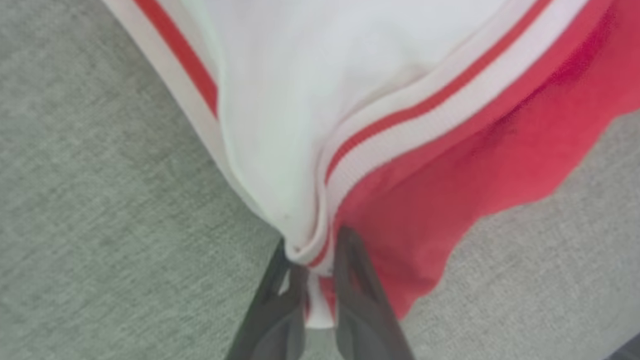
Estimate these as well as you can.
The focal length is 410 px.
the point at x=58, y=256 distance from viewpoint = 9.9 cm
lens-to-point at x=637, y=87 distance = 10.6 cm
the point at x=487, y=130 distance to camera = 10.1 cm
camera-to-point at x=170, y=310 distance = 10.7 cm
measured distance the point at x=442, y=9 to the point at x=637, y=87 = 6.2 cm
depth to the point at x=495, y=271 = 12.3 cm
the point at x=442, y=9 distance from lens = 9.2 cm
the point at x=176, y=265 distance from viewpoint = 10.4 cm
